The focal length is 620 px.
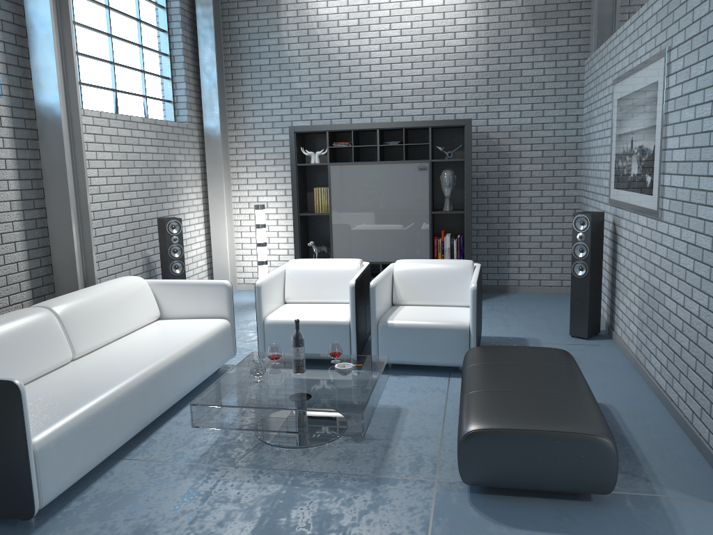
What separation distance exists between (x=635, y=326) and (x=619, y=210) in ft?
3.34

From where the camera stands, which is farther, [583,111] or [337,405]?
[583,111]

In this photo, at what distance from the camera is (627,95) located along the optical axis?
15.1 ft

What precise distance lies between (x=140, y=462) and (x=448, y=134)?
477cm

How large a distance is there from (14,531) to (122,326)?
1773 millimetres

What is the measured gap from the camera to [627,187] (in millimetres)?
4589

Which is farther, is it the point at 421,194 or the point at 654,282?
the point at 421,194

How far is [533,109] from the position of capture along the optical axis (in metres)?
6.69

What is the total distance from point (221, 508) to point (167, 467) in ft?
1.73

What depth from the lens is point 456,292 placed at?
4824mm

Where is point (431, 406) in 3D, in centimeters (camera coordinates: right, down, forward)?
(46, 85, 380)

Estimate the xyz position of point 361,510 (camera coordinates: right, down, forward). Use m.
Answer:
(0.02, 1.05, 2.67)

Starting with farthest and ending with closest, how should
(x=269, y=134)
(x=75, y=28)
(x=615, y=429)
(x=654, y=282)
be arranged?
1. (x=269, y=134)
2. (x=75, y=28)
3. (x=654, y=282)
4. (x=615, y=429)

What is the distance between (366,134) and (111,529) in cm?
512

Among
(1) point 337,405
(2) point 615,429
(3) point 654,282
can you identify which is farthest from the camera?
(3) point 654,282

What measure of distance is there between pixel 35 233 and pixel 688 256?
170 inches

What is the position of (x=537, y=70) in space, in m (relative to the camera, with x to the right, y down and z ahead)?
(1.94, -2.11, 6.63)

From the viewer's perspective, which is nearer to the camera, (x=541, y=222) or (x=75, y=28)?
(x=75, y=28)

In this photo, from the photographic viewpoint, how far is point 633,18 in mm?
4481

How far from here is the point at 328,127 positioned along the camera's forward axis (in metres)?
6.55

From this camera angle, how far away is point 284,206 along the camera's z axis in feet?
24.3

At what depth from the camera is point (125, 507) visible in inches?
108

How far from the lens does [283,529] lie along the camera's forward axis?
8.35 feet
